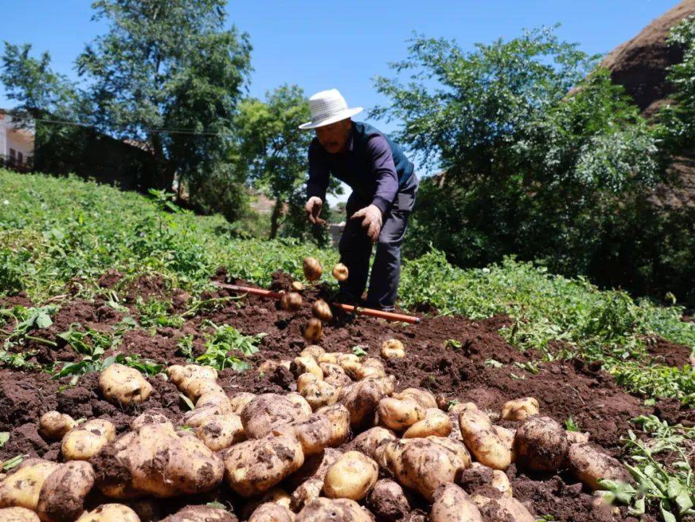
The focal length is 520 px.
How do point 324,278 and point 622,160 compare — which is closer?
point 324,278

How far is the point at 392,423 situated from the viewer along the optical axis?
2361mm

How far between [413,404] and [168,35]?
31945 mm

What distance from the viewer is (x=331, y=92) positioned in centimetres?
458

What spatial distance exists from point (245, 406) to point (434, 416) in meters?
0.85

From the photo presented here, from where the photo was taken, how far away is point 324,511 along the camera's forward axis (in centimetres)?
171

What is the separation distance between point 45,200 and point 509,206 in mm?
10728

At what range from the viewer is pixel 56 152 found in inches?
1165

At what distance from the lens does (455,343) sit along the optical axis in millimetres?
3964

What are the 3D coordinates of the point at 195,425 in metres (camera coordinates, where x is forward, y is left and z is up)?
(2.27, 0.65, -0.71)

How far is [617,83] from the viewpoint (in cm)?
1836

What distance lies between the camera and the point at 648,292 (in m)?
11.7

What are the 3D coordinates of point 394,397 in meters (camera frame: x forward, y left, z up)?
(2.59, -0.23, -0.67)

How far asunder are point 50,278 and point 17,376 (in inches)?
66.5

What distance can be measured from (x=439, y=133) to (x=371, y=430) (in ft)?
38.8

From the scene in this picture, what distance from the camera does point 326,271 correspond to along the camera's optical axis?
20.6 feet

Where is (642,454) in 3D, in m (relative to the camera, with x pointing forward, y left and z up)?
(2.41, -1.37, -0.90)

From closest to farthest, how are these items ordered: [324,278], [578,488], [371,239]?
1. [578,488]
2. [371,239]
3. [324,278]

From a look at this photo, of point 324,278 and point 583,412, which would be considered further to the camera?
point 324,278

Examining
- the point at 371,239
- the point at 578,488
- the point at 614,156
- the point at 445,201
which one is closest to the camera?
the point at 578,488

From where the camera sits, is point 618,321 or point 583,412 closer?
point 583,412

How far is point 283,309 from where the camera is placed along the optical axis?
14.6 ft

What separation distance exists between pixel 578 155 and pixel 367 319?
922cm
